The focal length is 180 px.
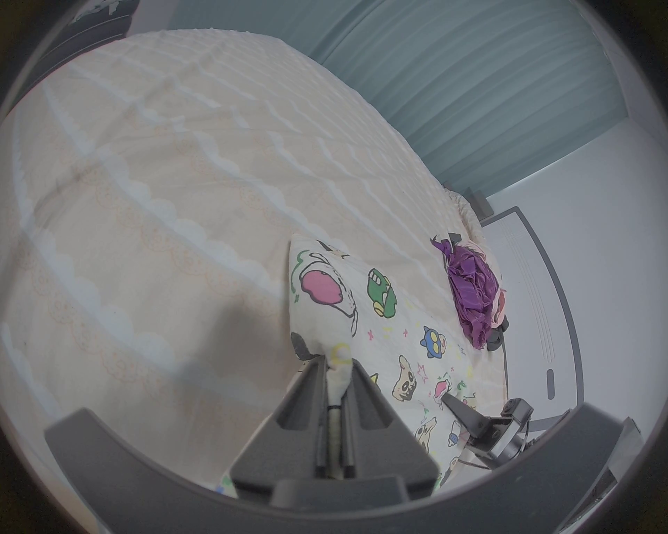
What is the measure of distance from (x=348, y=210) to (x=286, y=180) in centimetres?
8.8

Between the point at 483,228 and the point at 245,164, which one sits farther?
the point at 483,228

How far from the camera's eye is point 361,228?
0.232 metres

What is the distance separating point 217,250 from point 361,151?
36.5cm

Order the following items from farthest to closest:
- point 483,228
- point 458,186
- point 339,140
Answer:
1. point 458,186
2. point 483,228
3. point 339,140

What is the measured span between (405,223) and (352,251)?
0.193 m

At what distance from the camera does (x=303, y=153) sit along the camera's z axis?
0.216 meters

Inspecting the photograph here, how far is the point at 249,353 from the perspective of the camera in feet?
0.339

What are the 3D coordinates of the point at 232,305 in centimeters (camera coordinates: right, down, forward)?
(-6.6, 2.5, 10.8)

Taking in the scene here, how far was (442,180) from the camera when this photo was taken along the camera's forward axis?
4.524 ft

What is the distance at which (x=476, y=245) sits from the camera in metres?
0.533

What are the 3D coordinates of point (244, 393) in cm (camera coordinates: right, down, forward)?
(-5.5, 7.7, 8.9)

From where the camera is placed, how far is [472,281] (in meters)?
0.395

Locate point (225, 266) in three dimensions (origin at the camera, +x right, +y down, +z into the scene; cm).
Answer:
(-7.5, 0.0, 11.4)

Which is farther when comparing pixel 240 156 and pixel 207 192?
pixel 240 156

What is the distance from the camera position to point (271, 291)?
12.9 centimetres

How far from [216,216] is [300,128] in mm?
215

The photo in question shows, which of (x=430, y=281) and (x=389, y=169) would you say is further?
(x=389, y=169)

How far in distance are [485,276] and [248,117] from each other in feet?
1.972

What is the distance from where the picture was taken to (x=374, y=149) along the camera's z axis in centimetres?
41.4

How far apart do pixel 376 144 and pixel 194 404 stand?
24.17 inches

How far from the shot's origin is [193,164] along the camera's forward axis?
11.8cm

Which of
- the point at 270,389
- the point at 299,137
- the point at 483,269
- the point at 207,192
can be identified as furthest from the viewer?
the point at 483,269
